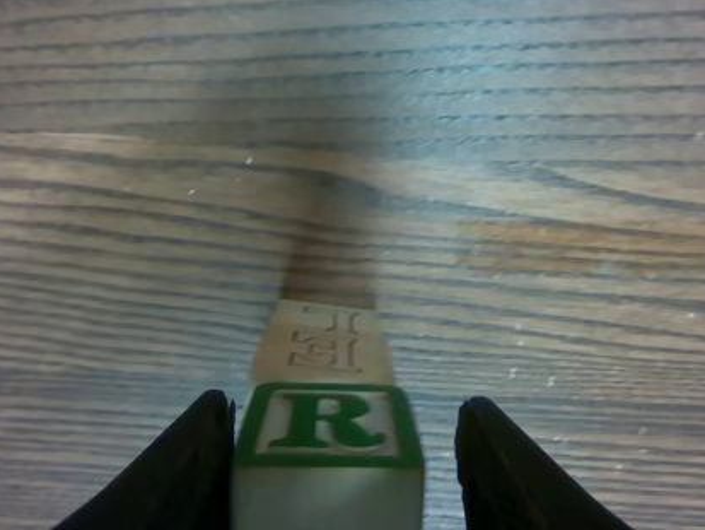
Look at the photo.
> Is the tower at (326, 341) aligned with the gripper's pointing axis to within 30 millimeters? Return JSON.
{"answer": true}
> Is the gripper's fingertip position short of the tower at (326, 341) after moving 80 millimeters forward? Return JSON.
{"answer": false}
